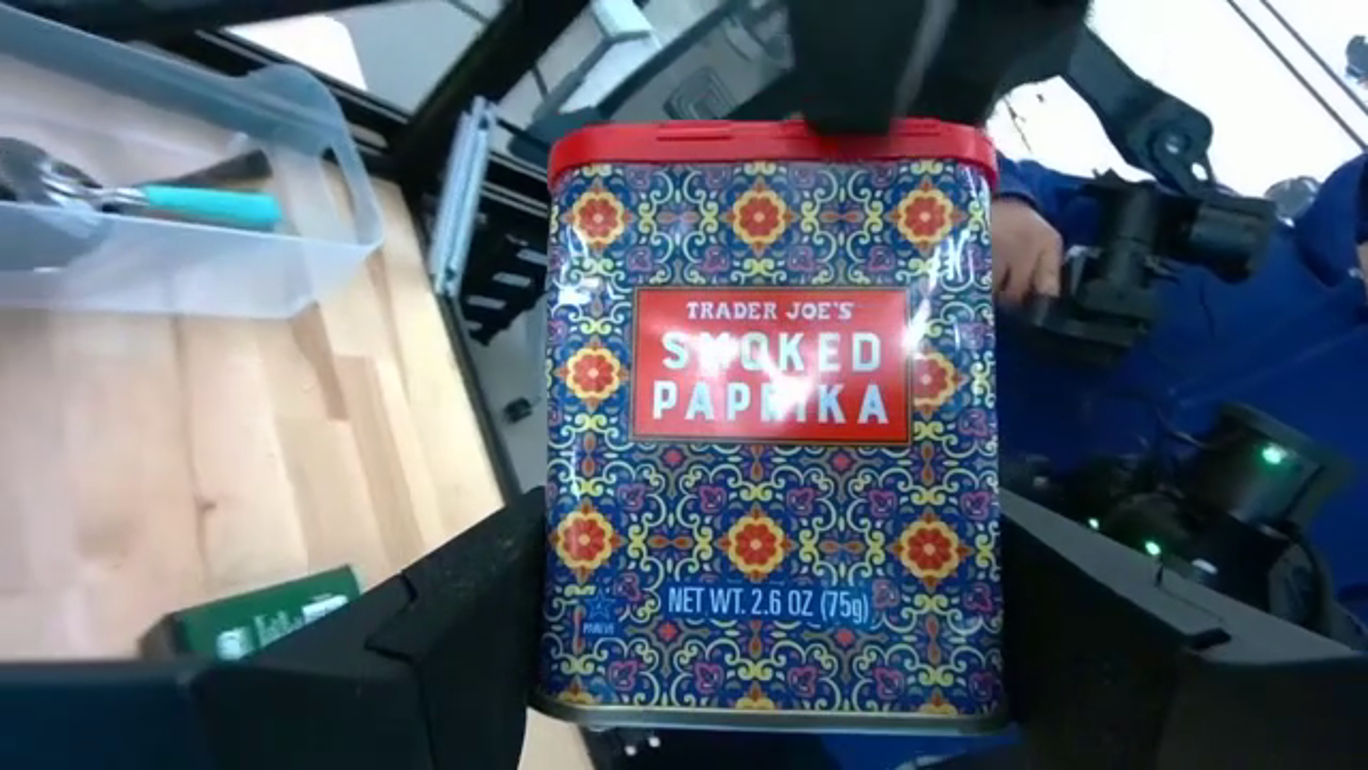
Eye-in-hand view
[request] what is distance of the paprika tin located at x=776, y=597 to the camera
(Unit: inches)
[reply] 3.4 in
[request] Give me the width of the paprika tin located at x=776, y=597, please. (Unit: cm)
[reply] 5.7 cm
